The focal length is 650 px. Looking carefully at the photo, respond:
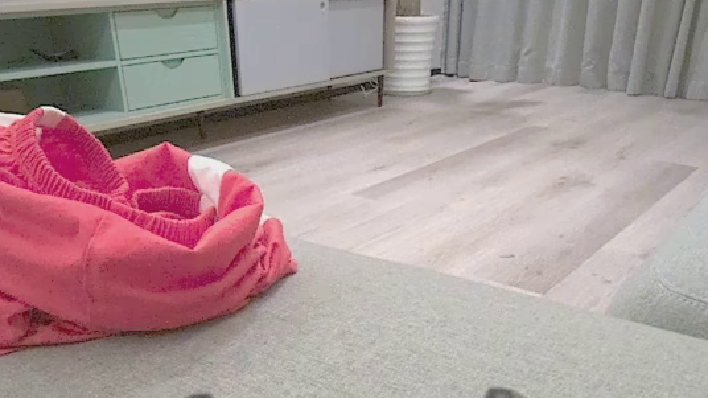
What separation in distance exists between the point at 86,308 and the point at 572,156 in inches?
86.81

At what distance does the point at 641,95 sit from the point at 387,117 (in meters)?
1.407

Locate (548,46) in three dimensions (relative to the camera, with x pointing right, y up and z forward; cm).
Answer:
(107.1, 81.1, 390.5)

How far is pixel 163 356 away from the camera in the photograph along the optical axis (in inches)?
13.27

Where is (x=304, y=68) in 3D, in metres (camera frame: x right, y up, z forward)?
(-0.204, 0.512, 2.837)

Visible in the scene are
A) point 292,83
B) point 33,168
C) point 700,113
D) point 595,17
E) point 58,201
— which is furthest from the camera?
point 595,17

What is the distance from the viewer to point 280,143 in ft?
8.554

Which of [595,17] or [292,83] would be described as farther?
[595,17]

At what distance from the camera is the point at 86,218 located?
0.321 metres

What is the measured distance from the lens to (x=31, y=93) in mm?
2199

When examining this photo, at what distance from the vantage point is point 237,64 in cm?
253.9

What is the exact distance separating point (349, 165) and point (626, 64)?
6.764 feet

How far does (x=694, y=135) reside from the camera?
106.01 inches

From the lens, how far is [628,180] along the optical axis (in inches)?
81.74

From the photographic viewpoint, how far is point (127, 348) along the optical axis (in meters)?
0.347

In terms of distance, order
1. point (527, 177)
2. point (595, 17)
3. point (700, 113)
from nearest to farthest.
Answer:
point (527, 177), point (700, 113), point (595, 17)

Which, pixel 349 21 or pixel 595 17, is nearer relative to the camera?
pixel 349 21

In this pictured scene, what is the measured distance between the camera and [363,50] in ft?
10.267

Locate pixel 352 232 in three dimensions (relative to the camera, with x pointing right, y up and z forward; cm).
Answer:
(-0.6, -8.4, 167.1)

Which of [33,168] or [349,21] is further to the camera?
[349,21]

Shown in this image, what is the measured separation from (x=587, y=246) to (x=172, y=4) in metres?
1.546

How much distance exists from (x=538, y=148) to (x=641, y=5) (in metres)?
1.541

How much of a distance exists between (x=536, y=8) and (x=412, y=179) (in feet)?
7.183
